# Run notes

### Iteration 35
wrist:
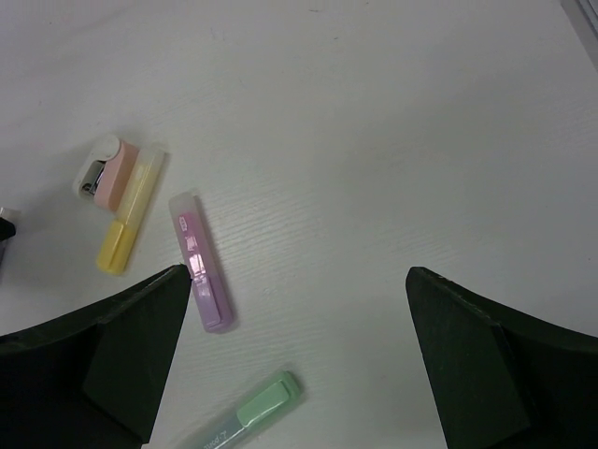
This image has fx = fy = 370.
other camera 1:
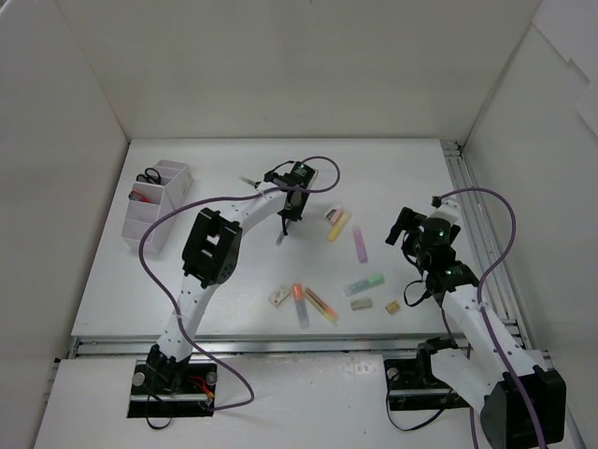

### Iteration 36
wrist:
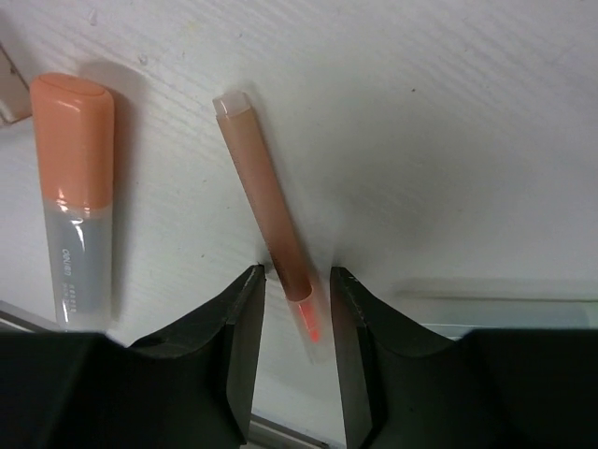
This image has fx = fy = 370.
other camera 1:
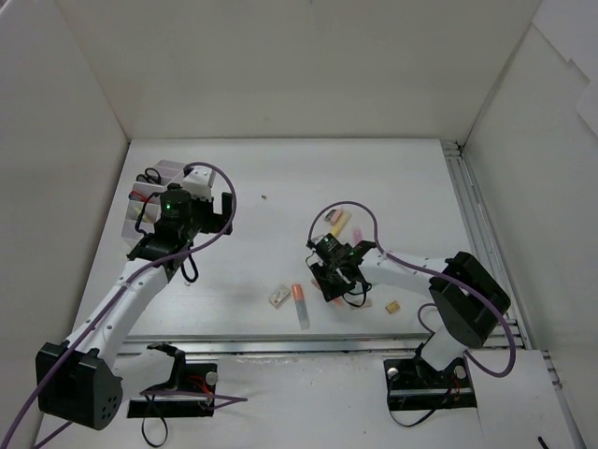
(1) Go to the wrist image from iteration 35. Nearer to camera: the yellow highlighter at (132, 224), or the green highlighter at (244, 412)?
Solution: the green highlighter
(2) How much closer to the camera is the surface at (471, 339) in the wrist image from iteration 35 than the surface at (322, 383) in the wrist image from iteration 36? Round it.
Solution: 9cm
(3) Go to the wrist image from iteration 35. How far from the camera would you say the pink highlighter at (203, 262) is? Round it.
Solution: 29cm
